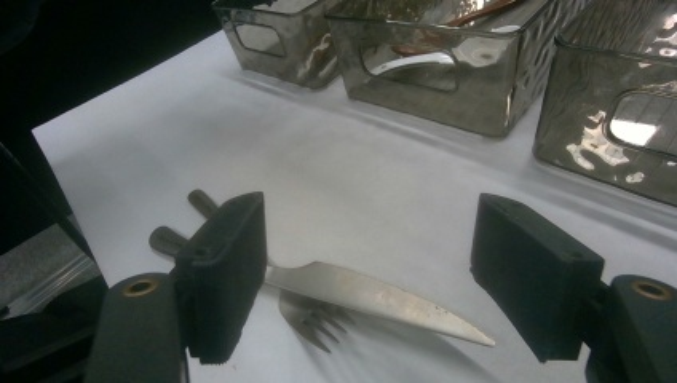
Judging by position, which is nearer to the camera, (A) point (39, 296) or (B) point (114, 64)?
(B) point (114, 64)

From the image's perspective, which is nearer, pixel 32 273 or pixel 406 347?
pixel 406 347

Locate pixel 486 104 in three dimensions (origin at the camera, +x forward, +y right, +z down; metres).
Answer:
(0.227, 0.097, -0.057)

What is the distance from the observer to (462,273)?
18.4 centimetres

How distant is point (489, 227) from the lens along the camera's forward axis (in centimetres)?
9.1

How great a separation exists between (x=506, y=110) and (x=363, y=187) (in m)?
0.107

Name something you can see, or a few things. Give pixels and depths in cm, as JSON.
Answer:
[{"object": "desk", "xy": [320, 184], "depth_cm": 25.6}, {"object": "knife", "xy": [376, 300], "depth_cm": 16.6}]

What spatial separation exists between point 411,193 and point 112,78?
1.167 metres

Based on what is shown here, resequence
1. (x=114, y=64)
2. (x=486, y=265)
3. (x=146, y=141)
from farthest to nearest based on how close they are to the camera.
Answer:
(x=114, y=64)
(x=146, y=141)
(x=486, y=265)

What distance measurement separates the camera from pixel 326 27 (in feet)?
1.045

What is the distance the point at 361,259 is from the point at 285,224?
0.063 m

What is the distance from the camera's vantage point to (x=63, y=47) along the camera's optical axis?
952 millimetres

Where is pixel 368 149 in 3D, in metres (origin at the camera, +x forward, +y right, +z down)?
(0.270, 0.023, -0.033)

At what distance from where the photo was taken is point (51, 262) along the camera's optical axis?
1.273m

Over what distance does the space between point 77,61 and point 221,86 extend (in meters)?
0.878

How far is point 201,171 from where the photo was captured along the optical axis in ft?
0.990

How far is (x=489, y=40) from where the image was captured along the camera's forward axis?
7.72 inches

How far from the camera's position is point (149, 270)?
0.776 ft
